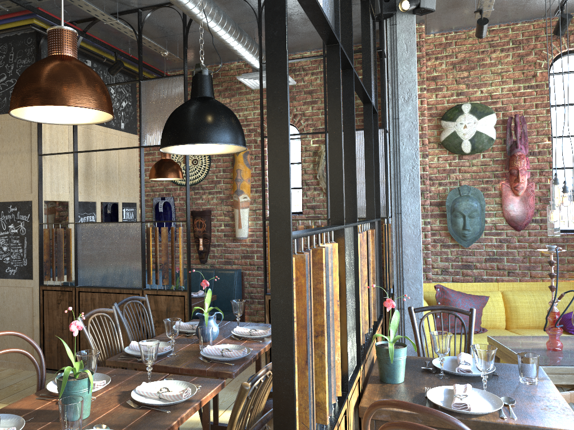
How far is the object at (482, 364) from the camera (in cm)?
198.4
